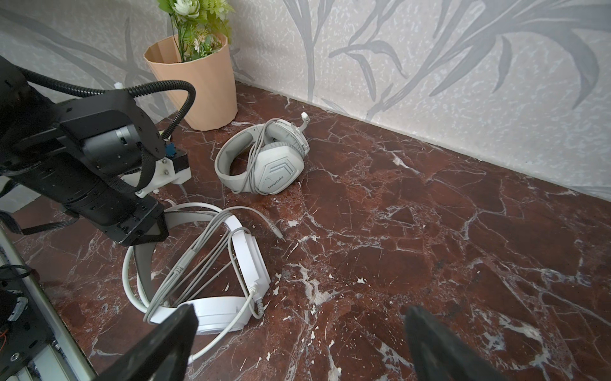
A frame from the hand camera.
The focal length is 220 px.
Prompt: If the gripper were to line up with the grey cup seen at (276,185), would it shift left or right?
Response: I'm going with left.

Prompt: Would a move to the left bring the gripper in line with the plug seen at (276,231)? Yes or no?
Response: Yes.

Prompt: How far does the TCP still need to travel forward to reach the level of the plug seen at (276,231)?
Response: It's 27.9 cm.

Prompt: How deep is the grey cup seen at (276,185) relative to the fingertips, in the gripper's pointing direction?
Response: Close to 33.0 cm.

